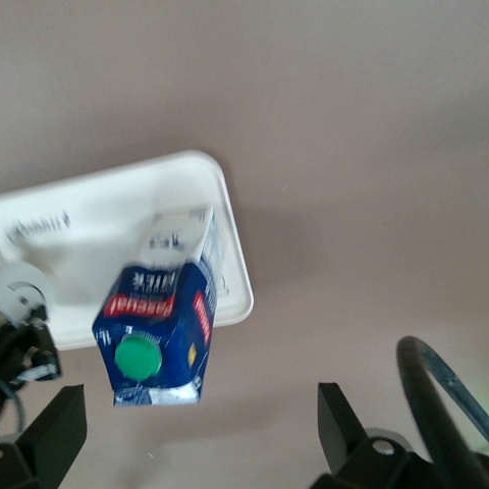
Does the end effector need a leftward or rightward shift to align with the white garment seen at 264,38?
I'd need a view that shows the white garment, and this one doesn't.
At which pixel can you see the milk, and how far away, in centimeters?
158,325, 27.4 centimetres
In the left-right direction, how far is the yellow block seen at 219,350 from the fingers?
No yellow block in view, so I can't say.
